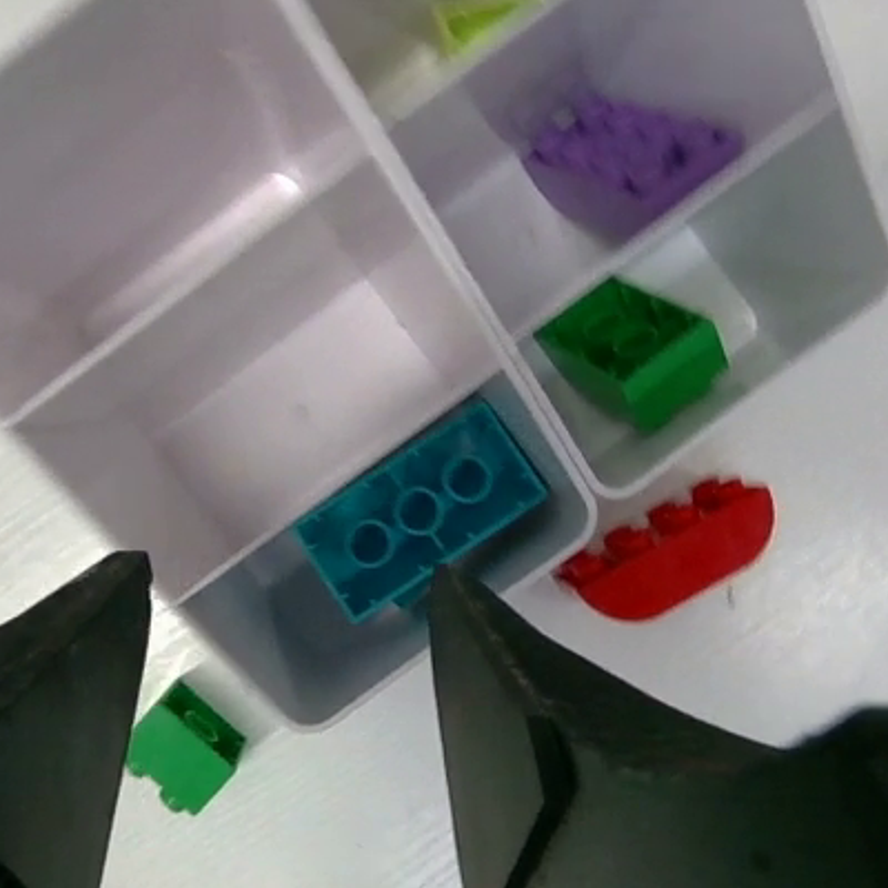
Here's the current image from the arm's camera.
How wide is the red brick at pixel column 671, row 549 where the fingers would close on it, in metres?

approx. 0.03 metres

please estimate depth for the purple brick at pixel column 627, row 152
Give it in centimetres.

approx. 24 centimetres

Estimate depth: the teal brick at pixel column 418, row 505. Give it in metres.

approx. 0.24 metres

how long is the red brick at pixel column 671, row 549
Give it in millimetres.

approx. 63 millimetres

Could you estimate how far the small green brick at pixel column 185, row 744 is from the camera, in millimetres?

approx. 259 millimetres

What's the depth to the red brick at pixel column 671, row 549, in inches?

approx. 10 inches

